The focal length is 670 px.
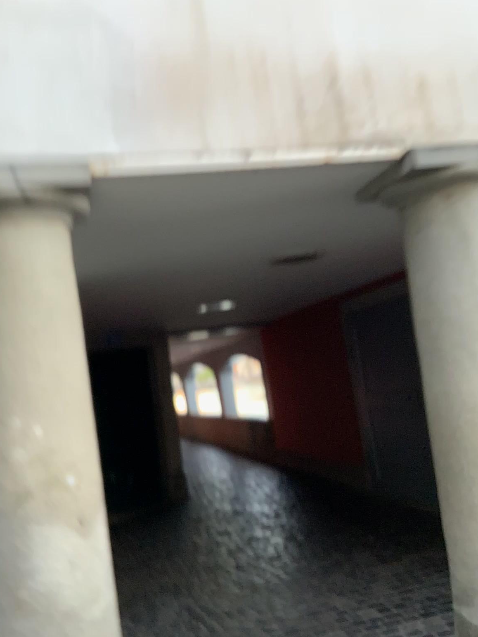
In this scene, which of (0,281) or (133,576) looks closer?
(0,281)

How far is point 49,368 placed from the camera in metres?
2.12

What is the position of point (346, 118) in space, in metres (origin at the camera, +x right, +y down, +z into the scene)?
(0.40, -0.74, 2.49)

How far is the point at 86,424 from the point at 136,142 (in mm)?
962

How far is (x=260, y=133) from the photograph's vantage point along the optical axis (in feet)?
7.86

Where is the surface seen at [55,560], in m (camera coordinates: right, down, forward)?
(-0.57, 0.75, 2.04)

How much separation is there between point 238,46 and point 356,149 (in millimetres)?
563

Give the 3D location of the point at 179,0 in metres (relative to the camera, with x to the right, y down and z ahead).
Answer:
(-0.21, -1.13, 2.37)

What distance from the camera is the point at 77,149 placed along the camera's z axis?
217 cm

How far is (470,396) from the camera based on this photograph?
2.55 m

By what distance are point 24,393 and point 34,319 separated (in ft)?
0.78

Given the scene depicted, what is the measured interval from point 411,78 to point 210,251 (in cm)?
185

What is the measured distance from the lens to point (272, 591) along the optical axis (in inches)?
161

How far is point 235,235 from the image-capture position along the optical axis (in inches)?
149

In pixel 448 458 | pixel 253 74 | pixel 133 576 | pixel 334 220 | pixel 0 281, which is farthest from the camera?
pixel 133 576

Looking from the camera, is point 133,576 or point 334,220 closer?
point 334,220

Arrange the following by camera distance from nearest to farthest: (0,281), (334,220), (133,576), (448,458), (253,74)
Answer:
(0,281) → (253,74) → (448,458) → (334,220) → (133,576)

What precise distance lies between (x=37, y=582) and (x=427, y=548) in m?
3.39

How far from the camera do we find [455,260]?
2.60 m

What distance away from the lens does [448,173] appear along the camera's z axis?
259cm

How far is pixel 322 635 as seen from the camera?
3.42m

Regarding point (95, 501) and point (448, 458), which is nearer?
point (95, 501)

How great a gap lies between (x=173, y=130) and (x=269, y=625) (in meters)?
2.68
